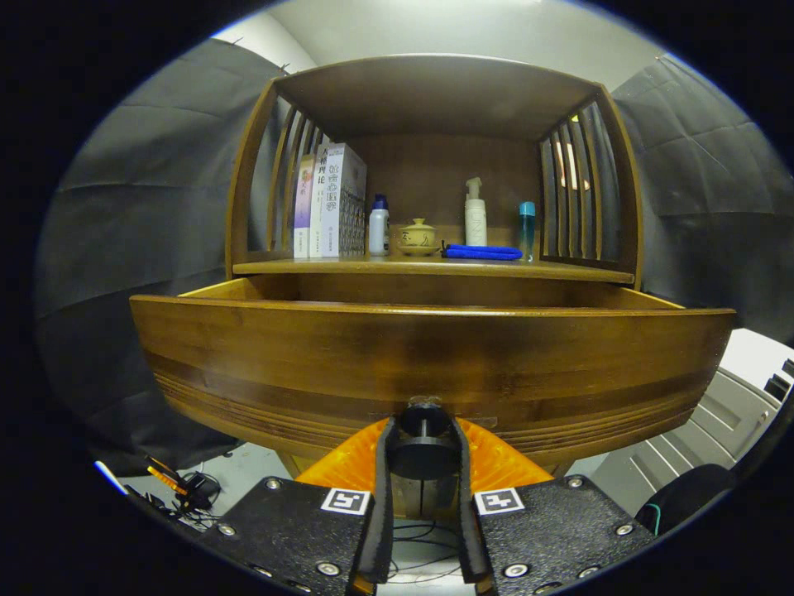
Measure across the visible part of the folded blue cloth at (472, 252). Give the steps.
Actual size ≈ 13.9 cm
Opposite edges: (443, 251), (521, 255)
Size in pixels = sqrt((521 - 443)^2 + (255 - 251)^2) = 78 px
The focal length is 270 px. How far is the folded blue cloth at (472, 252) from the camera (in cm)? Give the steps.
Depth = focal length * actual size / size in pixels = 270 * 13.9 / 78 = 48.1 cm
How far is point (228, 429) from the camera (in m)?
0.161
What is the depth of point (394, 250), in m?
0.613
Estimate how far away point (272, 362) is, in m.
0.146
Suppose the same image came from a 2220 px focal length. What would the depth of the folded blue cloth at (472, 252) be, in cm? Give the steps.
Depth = focal length * actual size / size in pixels = 2220 * 13.9 / 78 = 395.6 cm
